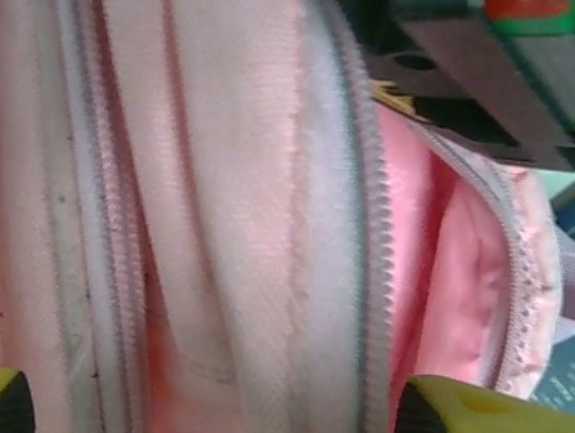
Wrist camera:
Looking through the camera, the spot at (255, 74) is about 7.3 centimetres away.
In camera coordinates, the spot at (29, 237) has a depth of 10.6 centimetres.
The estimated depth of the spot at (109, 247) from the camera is 10.3 centimetres.
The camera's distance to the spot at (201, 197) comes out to 8.2 centimetres.
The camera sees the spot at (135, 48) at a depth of 8.2 centimetres.
